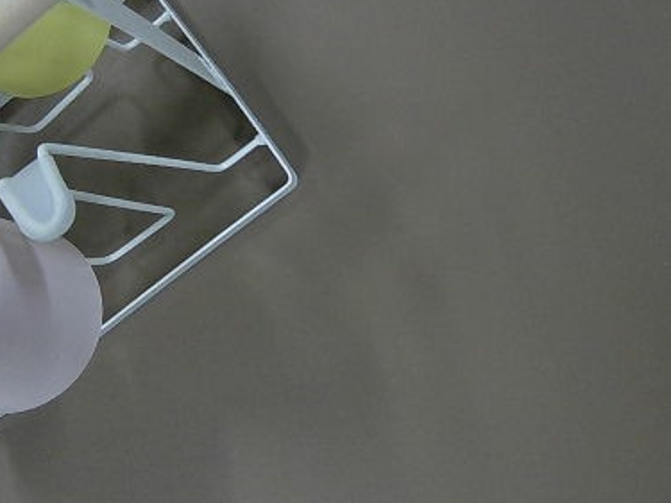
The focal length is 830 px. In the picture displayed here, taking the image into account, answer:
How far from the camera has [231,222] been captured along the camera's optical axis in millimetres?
407

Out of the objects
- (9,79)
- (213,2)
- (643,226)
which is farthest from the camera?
(213,2)

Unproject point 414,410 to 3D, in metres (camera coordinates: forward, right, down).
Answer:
(0.396, 0.037, 0.075)

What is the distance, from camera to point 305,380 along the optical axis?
40.3 centimetres

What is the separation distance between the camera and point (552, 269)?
386mm

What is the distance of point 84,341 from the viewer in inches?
12.64

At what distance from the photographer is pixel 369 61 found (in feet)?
1.301

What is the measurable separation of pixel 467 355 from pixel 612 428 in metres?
0.072

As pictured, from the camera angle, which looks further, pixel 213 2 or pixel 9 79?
pixel 213 2

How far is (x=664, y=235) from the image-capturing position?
1.242ft

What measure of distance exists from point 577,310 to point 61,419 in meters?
0.258

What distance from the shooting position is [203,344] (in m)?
0.411

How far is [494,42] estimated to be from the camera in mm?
388

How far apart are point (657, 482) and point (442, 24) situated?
23.1 cm

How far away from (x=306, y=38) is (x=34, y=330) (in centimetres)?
19.5

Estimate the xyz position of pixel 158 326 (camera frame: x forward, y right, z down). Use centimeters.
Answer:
(41.4, -8.8, 3.7)

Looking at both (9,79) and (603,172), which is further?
(603,172)

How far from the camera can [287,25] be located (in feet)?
1.319

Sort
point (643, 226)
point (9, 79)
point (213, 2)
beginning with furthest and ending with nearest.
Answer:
point (213, 2)
point (643, 226)
point (9, 79)

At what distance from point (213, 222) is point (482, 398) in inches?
6.01

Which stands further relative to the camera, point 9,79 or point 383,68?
point 383,68

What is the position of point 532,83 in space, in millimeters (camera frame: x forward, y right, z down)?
(386, 92, -78)

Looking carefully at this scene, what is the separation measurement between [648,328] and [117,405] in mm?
256
